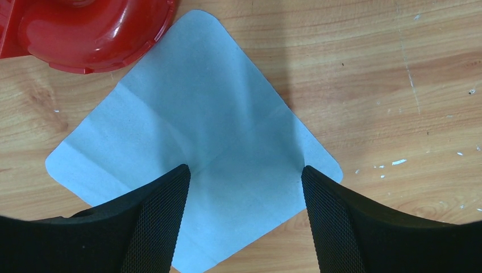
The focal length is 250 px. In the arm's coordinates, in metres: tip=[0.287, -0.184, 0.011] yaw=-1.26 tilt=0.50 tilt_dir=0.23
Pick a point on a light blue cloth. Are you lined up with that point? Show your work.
Light blue cloth: at (195, 111)
Where the gripper would land: (244, 166)
Offset right in the picture ≈ -0.028 m
Offset up in the picture ≈ 0.035 m
Picture right, in the arm's axes = (cos(yaw), sin(yaw)) = (cos(-1.26), sin(-1.26)) = (0.306, -0.952)
Picture up, in the arm's axes = (-sin(yaw), cos(yaw)) = (0.952, 0.306)
Move = offset right × picture right + offset up × picture up = -0.028 × (0.306, -0.952) + 0.035 × (0.952, 0.306) = (0.025, 0.037) m
Goal = tip + move = (0.287, -0.184) + (0.025, 0.037) = (0.312, -0.147) m
Length of the move = √(0.025² + 0.037²) = 0.045 m
Lined up (within 0.02 m)? 0.045 ≥ 0.02, so no
